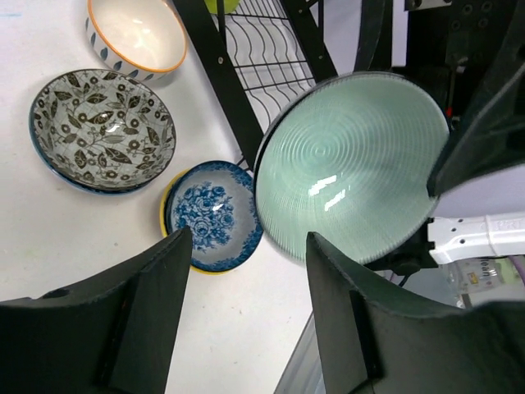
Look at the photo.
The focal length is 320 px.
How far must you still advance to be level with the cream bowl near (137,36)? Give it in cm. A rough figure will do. approximately 34 cm
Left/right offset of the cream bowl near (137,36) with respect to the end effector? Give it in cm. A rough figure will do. left by 16 cm
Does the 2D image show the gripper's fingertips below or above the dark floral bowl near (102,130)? below
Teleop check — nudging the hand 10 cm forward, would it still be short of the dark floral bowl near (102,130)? yes
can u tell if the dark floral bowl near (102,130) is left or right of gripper left
